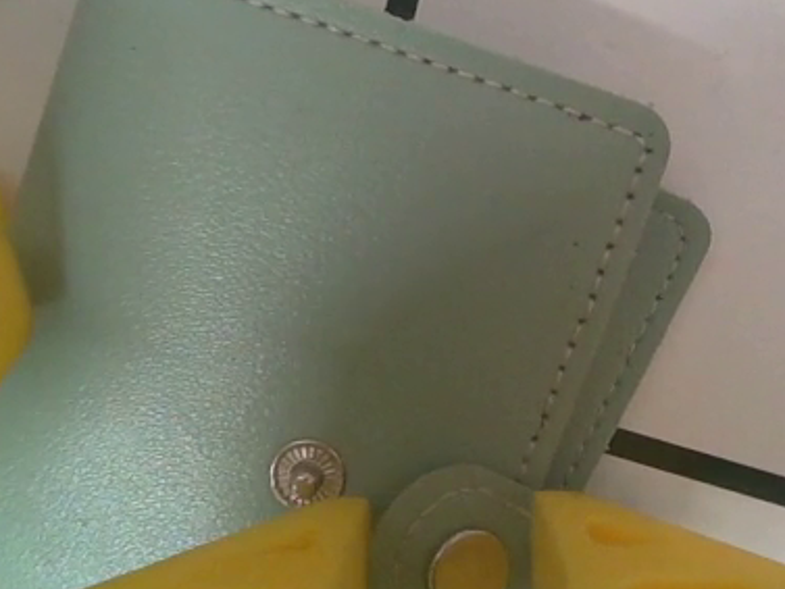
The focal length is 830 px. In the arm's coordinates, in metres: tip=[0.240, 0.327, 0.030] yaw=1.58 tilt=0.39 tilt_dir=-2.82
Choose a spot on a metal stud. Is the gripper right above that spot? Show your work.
Metal stud: pixel (307, 471)
Going straight down, the gripper lands at: (452, 536)
Offset right in the picture ≈ -0.017 m
Offset up in the picture ≈ 0.008 m
Picture right, in the arm's axes = (cos(yaw), sin(yaw)) = (cos(1.58), sin(1.58)) = (-0.009, 1.000)
Picture up, in the arm's axes = (-sin(yaw), cos(yaw)) = (-1.000, -0.009)
Move = offset right × picture right + offset up × picture up = -0.017 × (-0.009, 1.000) + 0.008 × (-1.000, -0.009) = (-0.008, -0.017) m
Target = tip + move = (0.240, 0.327) + (-0.008, -0.017) = (0.232, 0.310) m
Distance to move = √((-0.008)² + (-0.017)²) = 0.019 m
Lined up (within 0.02 m)? 0.019 < 0.02, so yes
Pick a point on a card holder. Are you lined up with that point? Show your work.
Card holder: pixel (311, 288)
Going straight down, the gripper lands at: (452, 536)
Offset right in the picture ≈ -0.015 m
Offset up in the picture ≈ 0.029 m
Picture right, in the arm's axes = (cos(yaw), sin(yaw)) = (cos(1.58), sin(1.58)) = (-0.009, 1.000)
Picture up, in the arm's axes = (-sin(yaw), cos(yaw)) = (-1.000, -0.009)
Move = offset right × picture right + offset up × picture up = -0.015 × (-0.009, 1.000) + 0.029 × (-1.000, -0.009) = (-0.029, -0.015) m
Target = tip + move = (0.240, 0.327) + (-0.029, -0.015) = (0.211, 0.312) m
Distance to move = √((-0.029)² + (-0.015)²) = 0.033 m
Lined up (within 0.02 m)? 0.033 ≥ 0.02, so no
